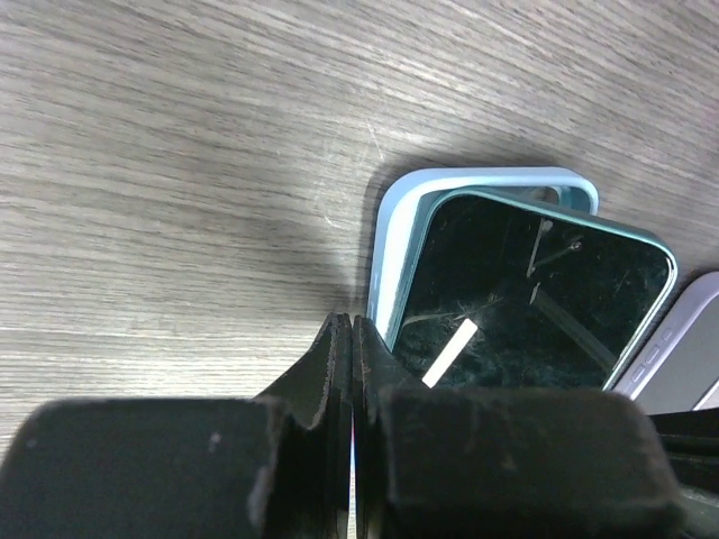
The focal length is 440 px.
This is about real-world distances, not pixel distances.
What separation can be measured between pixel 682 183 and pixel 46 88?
21.6 centimetres

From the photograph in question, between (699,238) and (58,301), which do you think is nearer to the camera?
(58,301)

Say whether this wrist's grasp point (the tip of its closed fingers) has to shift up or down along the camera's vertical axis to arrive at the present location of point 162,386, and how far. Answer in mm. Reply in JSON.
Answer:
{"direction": "down", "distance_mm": 20}

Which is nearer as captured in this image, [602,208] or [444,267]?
[444,267]

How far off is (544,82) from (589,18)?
0.79 inches

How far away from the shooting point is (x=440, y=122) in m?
0.128

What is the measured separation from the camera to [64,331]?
124mm

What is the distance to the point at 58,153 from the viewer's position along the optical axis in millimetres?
100

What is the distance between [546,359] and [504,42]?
95 millimetres

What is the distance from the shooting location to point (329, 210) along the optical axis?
0.431 ft

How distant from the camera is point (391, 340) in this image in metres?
0.148

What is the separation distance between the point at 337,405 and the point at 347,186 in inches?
2.80

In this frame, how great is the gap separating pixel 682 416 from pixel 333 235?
0.138 metres

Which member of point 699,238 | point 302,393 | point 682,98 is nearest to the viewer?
point 302,393

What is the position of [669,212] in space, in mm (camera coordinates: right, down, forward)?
(131, -25, 186)

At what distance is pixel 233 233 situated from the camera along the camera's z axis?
4.92 inches

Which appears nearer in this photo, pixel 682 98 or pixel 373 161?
pixel 373 161

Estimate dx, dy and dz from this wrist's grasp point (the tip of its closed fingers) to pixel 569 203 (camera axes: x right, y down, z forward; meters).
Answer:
(0.076, -0.042, 0.004)

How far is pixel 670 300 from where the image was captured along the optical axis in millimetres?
223

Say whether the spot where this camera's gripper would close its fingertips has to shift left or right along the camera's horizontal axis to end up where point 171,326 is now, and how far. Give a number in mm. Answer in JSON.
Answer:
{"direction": "left", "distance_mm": 55}

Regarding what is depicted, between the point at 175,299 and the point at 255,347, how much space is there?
33 millimetres

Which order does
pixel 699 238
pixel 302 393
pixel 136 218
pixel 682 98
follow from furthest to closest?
pixel 699 238 → pixel 682 98 → pixel 136 218 → pixel 302 393

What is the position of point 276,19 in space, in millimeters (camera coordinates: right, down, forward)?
(-19, -58, 100)

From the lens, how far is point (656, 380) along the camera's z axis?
242mm

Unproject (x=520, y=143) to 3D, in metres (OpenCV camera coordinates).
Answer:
(0.051, -0.041, 0.141)

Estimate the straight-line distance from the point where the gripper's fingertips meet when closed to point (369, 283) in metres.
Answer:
0.016

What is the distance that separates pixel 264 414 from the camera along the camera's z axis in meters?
0.033
